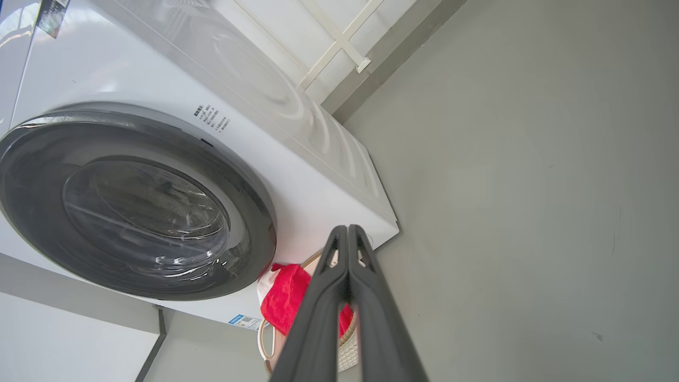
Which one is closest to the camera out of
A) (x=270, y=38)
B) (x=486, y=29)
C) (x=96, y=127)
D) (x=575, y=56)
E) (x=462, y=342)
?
(x=96, y=127)

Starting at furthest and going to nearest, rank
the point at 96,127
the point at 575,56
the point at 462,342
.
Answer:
the point at 575,56 > the point at 462,342 > the point at 96,127

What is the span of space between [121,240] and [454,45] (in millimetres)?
1112

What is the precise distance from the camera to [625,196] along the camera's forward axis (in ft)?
1.12

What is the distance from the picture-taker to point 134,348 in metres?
1.57

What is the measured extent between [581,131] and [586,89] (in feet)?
0.33

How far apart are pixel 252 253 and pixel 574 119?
66.3 cm

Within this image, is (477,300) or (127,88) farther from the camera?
(477,300)

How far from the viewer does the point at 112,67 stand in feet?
1.13

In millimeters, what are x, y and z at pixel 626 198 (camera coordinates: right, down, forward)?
(403, 11, 341)

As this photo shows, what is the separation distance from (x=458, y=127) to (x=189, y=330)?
65.32 inches

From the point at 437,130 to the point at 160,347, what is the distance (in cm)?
211.5

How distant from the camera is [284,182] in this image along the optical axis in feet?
1.60

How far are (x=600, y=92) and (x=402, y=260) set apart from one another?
48.6 centimetres

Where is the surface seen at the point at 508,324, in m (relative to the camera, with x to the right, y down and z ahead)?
(0.252, 0.198, 0.371)

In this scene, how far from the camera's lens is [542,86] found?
21.03 inches

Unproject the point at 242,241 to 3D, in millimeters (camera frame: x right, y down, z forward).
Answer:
(-192, 103, 519)

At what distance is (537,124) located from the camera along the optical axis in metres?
0.50

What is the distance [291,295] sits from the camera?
1.976 ft

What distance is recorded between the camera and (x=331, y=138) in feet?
2.23

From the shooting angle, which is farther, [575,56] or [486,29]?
[486,29]

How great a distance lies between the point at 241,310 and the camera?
2.432 ft

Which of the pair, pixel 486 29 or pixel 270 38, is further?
pixel 270 38
